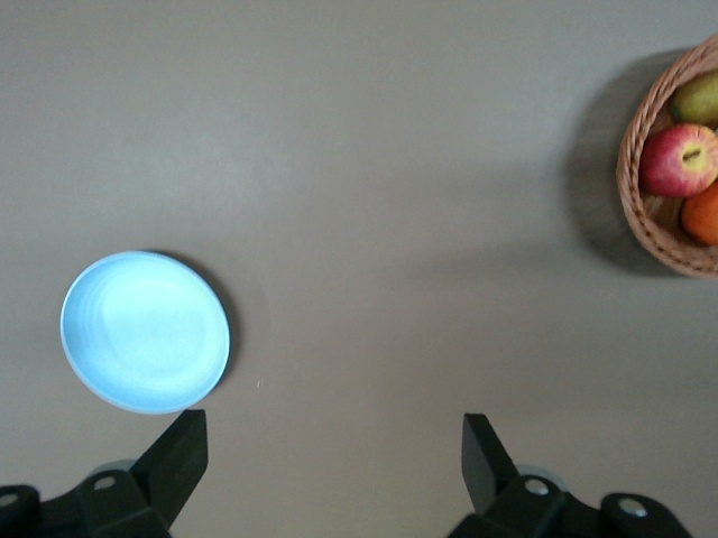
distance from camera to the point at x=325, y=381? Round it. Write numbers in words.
fifty-four centimetres
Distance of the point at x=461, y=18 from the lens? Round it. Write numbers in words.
forty-six centimetres
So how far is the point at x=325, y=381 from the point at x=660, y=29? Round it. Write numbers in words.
fifty-four centimetres
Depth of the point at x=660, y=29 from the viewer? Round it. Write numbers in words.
forty-six centimetres
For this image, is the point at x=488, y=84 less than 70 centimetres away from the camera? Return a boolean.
true
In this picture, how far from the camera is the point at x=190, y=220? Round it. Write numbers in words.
fifty centimetres
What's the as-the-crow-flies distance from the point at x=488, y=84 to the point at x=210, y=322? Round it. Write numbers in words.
forty-one centimetres
